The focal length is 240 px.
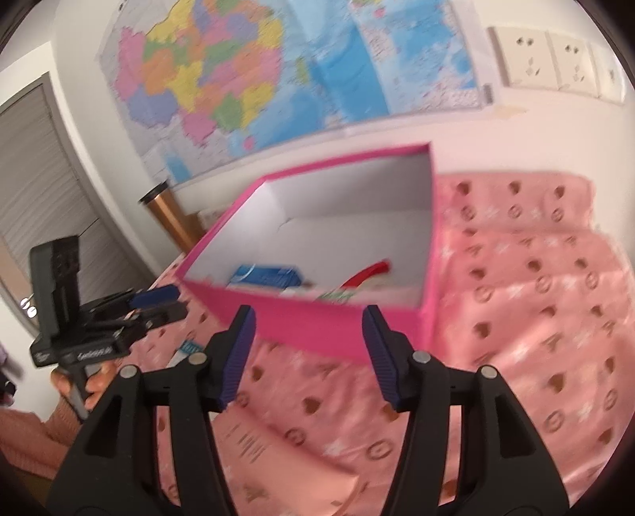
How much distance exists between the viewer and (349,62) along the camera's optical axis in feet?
0.844

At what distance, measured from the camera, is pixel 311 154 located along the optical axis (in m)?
0.395

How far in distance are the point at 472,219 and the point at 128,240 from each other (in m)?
1.635

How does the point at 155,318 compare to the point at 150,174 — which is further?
the point at 150,174

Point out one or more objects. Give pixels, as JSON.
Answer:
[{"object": "pink tube", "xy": [285, 459]}]

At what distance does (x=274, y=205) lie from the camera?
45.1 cm

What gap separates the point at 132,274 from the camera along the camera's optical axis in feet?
4.081

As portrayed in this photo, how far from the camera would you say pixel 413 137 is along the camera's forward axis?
29.7 cm

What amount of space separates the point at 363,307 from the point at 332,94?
30.7 centimetres

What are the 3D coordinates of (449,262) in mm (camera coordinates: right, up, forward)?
(169, -16, 258)

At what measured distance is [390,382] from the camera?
7.0cm

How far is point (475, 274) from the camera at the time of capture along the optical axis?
224 mm

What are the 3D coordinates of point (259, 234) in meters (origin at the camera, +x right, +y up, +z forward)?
(-0.085, 0.026, 0.420)

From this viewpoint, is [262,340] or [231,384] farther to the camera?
[262,340]

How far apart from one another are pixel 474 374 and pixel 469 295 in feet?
0.576

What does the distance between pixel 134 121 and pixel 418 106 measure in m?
0.773

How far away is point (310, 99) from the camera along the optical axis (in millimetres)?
324

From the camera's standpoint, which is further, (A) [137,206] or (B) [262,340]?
(A) [137,206]
